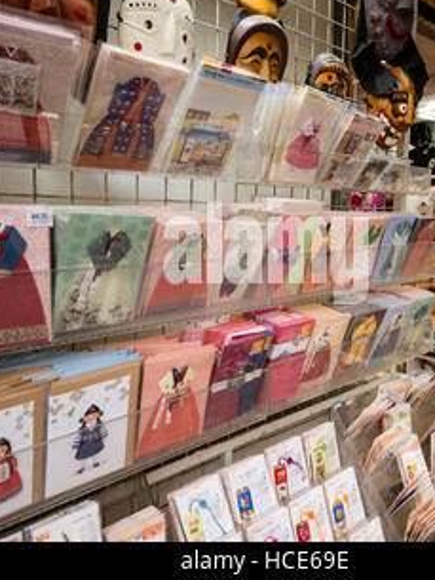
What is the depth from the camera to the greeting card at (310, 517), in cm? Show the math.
Opposite edges: (314, 486), (325, 541)
Actual size parallel to the image plane ~ 16.2 cm
Size in the image = sqrt((325 - 314)**2 + (541 - 486)**2) = 56 px
Focal length ~ 410 px
Distance = focal length * actual size / size in the image = 410 * 16.2 / 56 = 118.6 cm
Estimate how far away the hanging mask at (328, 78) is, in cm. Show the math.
Opposite edges: (308, 65), (352, 83)
Actual size parallel to the image plane ~ 15.5 cm
Size in the image = sqrt((352 - 308)**2 + (83 - 65)**2) = 48 px
Distance = focal length * actual size / size in the image = 410 * 15.5 / 48 = 132.4 cm
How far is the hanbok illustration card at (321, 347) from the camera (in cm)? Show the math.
Opposite edges: (311, 304), (311, 389)
Actual size parallel to the image plane ~ 27.2 cm
Size in the image = 389 - 304 = 85 px
Distance = focal length * actual size / size in the image = 410 * 27.2 / 85 = 131.2 cm
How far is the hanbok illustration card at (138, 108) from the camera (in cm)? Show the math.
Opposite edges: (146, 57), (113, 170)
Actual size parallel to the image plane ~ 24.7 cm
Size in the image = sqrt((146 - 113)**2 + (170 - 57)**2) = 118 px
Distance = focal length * actual size / size in the image = 410 * 24.7 / 118 = 85.8 cm
